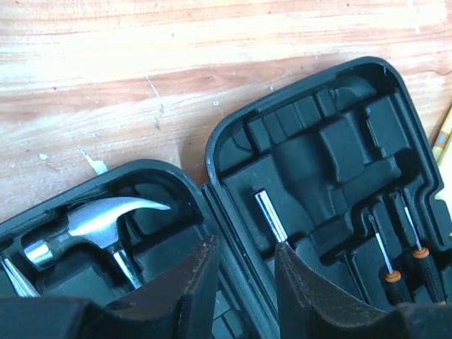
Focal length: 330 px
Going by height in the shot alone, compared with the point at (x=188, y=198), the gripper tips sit lower.
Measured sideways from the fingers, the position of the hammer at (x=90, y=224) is 7.9 cm left.
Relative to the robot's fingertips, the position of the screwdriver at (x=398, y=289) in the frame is lower.
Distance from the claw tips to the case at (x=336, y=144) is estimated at 10.2 cm.
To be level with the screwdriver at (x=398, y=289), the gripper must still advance 2.6 cm.
